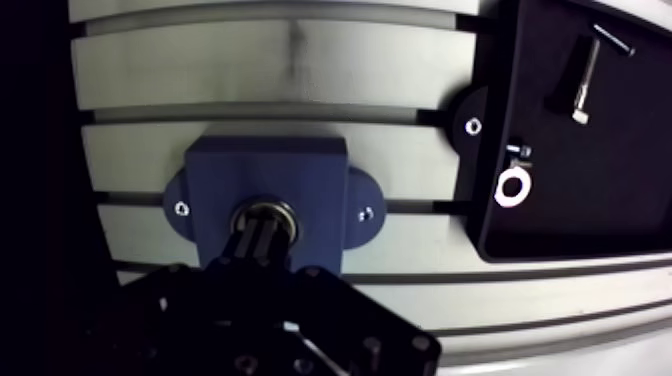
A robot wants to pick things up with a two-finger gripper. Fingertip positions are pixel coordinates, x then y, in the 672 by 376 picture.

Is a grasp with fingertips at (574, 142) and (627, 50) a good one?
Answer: No

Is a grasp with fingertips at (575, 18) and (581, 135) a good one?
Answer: No

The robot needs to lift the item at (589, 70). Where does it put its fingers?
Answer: [[560, 64], [595, 88]]

